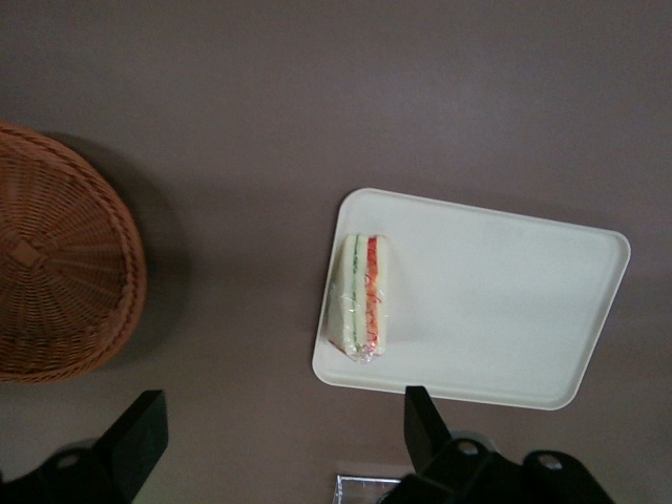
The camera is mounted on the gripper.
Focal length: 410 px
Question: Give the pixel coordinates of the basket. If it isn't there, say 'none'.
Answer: (58, 258)

